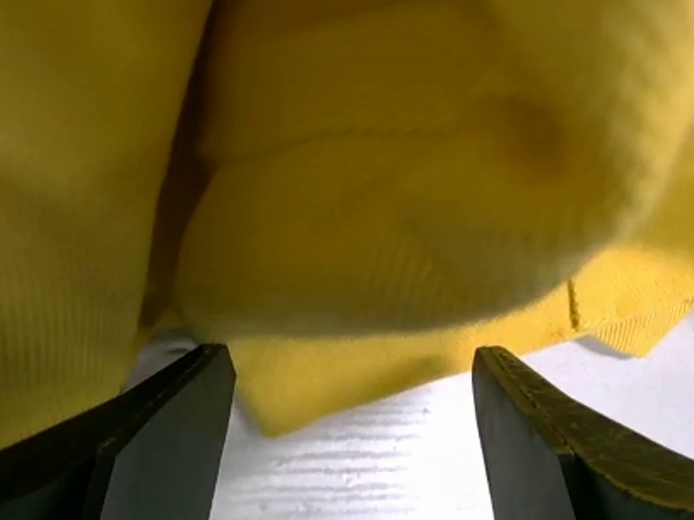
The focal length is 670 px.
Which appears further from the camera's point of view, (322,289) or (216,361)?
(216,361)

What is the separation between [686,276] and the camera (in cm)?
17.6

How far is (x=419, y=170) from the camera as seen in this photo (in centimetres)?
9.3

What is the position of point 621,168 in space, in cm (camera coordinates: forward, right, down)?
(8.0, 3.3, -1.1)

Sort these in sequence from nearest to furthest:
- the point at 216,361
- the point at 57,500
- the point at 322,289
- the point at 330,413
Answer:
the point at 57,500 < the point at 322,289 < the point at 216,361 < the point at 330,413

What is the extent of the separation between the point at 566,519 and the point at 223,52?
0.301 ft

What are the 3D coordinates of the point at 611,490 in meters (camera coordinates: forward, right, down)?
(0.067, 0.027, 0.024)

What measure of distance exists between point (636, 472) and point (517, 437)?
32 mm

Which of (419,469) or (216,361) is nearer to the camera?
(216,361)

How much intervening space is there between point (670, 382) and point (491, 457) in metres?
0.096

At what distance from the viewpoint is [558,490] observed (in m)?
0.081

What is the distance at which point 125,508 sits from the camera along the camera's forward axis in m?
0.089

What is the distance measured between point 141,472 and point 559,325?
10.7cm

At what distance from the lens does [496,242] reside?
0.086 m

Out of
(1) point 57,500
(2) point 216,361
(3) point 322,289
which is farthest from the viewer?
(2) point 216,361

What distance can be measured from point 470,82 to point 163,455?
0.072 m

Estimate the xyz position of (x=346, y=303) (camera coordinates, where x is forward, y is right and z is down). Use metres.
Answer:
(0.098, 0.000, 0.006)

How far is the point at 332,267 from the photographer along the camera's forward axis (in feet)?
0.317

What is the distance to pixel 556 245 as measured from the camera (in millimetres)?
84

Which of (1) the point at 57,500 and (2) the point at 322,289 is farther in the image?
(2) the point at 322,289

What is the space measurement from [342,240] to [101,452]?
0.043 m

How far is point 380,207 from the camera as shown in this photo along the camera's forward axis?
9.4cm

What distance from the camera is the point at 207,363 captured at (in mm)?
133
